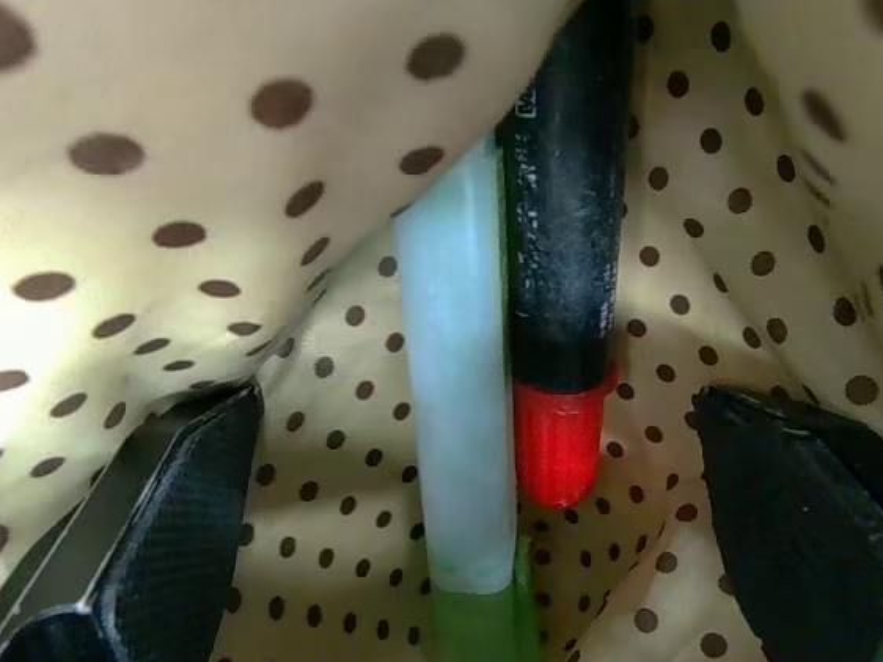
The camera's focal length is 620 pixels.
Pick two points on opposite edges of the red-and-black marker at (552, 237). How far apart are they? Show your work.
Real span ~ 1.6 cm
Edge pixels: (507, 235), (619, 242)
Apparent span = sqrt((619 - 507)**2 + (242 - 235)**2) = 112 px
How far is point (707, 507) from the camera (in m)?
0.10
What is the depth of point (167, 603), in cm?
6.6
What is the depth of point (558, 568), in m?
0.12
